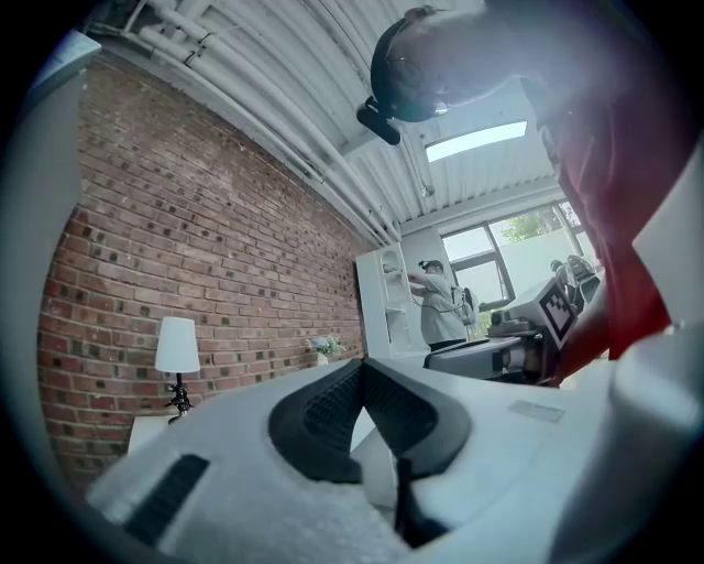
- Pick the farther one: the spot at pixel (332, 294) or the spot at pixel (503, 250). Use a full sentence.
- Of the two, the spot at pixel (332, 294) and the spot at pixel (503, 250), the farther is the spot at pixel (503, 250).
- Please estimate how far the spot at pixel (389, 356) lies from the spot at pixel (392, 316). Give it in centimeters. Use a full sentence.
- Taking depth into account, the spot at pixel (389, 356) and the spot at pixel (392, 316) are 74 cm apart.
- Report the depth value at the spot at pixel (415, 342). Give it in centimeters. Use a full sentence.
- The spot at pixel (415, 342) appears at a camera distance of 240 cm.
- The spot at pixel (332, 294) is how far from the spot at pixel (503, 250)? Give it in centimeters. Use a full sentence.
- The spot at pixel (503, 250) and the spot at pixel (332, 294) are 303 cm apart.
